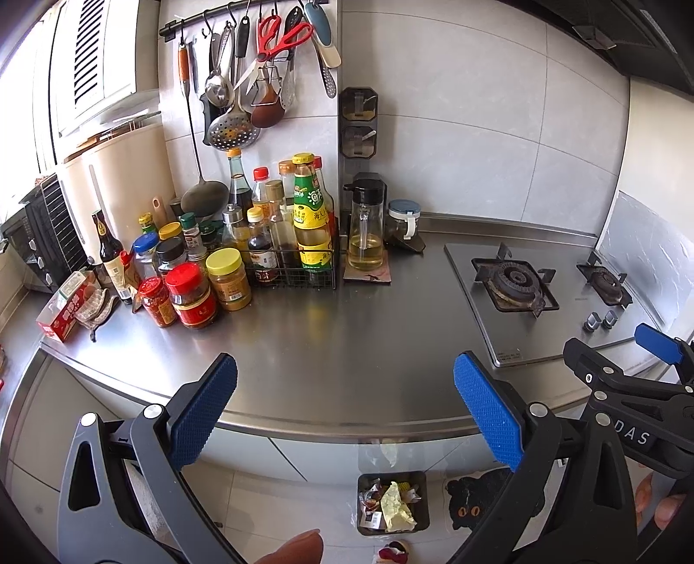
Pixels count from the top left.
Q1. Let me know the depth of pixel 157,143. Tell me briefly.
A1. Estimated at 466mm.

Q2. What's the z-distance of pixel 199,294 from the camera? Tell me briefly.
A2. It's about 420mm away.

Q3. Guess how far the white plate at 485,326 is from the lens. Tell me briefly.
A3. I'd need a view that shows the white plate, and this one doesn't.

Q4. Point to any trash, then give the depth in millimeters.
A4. 393,503, 513mm

